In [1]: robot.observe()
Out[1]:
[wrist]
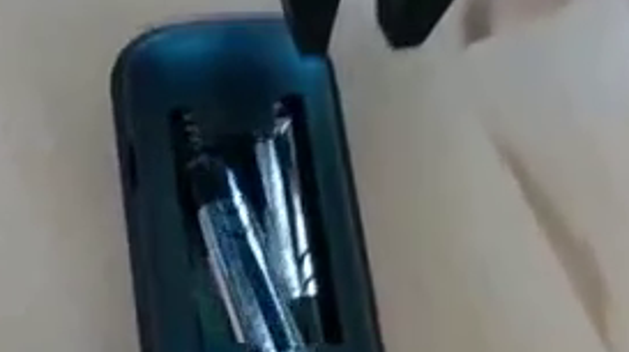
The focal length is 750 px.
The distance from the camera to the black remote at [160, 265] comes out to 0.117 meters.
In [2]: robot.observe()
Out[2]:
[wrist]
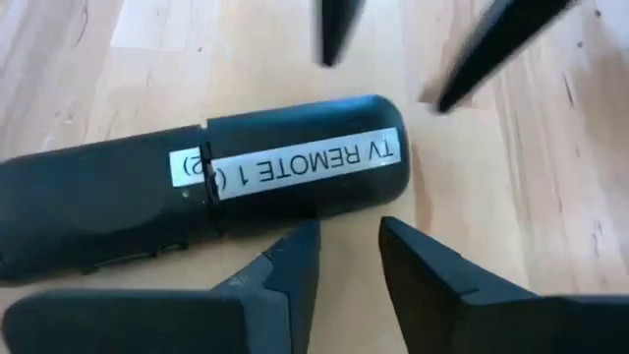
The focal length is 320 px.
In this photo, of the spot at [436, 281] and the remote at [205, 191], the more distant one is the remote at [205, 191].
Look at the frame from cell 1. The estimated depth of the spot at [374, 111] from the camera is 0.152 meters.
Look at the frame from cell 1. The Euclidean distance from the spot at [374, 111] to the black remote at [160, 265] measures 0.057 meters.
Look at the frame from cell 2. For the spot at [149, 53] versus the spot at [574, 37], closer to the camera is the spot at [149, 53].
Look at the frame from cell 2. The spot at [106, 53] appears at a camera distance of 0.135 meters.
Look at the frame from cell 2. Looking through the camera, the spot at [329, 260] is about 0.115 meters away.
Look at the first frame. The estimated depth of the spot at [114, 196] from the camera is 0.137 meters.
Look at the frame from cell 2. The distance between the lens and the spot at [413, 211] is 0.125 meters.
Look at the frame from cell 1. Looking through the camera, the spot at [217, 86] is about 0.128 meters away.
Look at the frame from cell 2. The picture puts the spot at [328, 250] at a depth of 0.116 meters.
